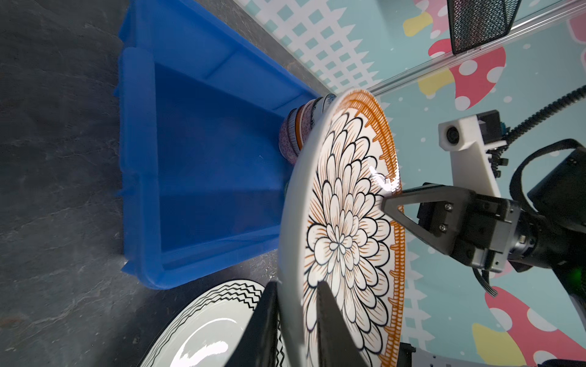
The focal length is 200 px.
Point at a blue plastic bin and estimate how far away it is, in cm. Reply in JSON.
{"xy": [208, 97], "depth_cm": 30.6}
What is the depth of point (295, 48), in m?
0.595
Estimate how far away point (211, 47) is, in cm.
24.7
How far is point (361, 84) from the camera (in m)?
0.804
